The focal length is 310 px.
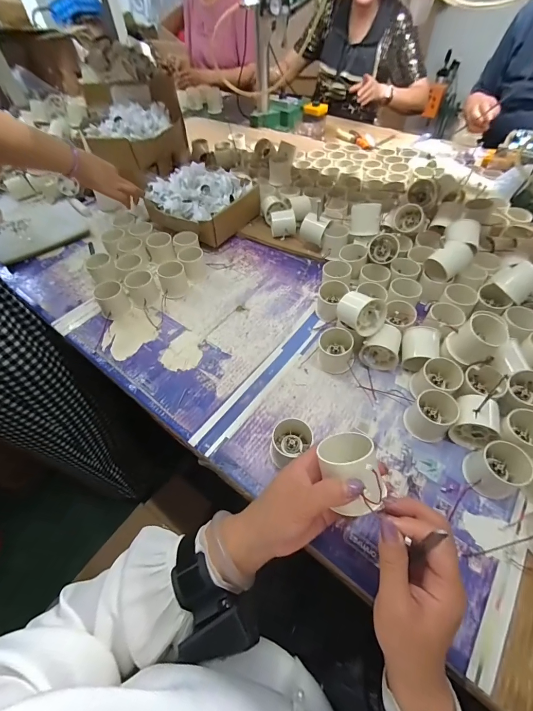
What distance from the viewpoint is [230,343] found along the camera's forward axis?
21.46 inches

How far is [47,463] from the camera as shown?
1.179 meters

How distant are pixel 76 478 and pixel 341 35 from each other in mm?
2048

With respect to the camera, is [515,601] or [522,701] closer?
[522,701]

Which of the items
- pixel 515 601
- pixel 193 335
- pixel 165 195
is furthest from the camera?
pixel 165 195

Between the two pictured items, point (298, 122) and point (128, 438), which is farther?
point (298, 122)

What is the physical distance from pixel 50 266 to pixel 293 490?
2.397 feet

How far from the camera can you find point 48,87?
1.182 meters

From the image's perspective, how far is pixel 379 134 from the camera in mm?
1107

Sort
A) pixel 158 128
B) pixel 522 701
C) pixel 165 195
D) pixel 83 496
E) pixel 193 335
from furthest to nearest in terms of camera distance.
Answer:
1. pixel 83 496
2. pixel 158 128
3. pixel 165 195
4. pixel 193 335
5. pixel 522 701

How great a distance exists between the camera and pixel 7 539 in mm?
1102

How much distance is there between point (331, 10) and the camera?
1243 millimetres

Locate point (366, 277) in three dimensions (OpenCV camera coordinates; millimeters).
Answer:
(177, -139, 560)

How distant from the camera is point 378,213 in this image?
1.883 ft

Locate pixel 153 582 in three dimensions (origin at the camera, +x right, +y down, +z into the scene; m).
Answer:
(-0.102, 0.205, 0.285)

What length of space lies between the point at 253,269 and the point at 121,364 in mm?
323

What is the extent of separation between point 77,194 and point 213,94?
87.7 cm

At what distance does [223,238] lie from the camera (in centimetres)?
70.3

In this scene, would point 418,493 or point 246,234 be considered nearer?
point 418,493

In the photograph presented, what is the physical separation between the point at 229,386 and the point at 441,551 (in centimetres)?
33.6

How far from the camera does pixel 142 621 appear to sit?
0.276 m

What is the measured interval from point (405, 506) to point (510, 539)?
198 millimetres

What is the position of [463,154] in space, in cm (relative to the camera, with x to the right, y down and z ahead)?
(53.6, -54.7, 85.5)
